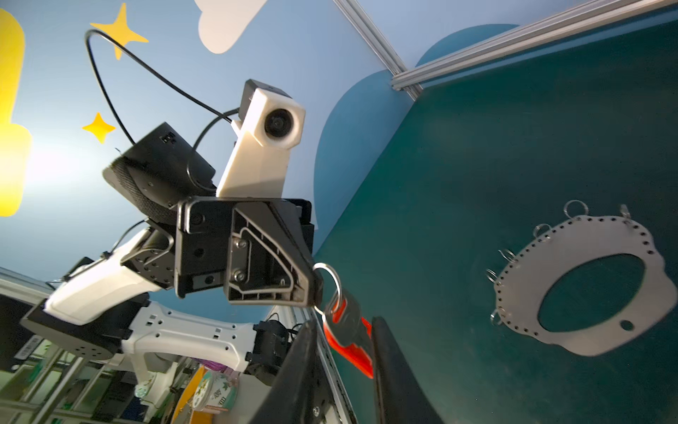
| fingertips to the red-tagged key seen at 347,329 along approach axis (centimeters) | 1 |
